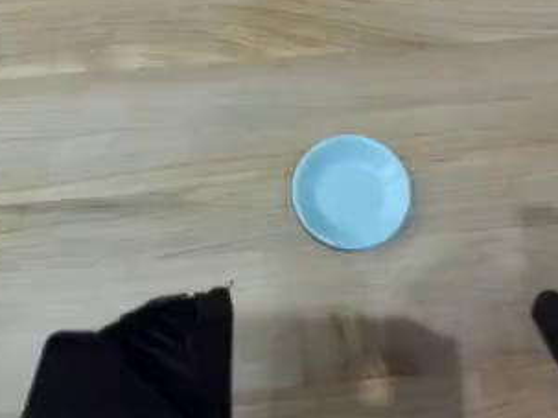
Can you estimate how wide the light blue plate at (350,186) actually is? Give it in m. Somewhere near 0.078 m.
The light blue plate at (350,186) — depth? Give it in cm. The light blue plate at (350,186) sits about 45.9 cm away.
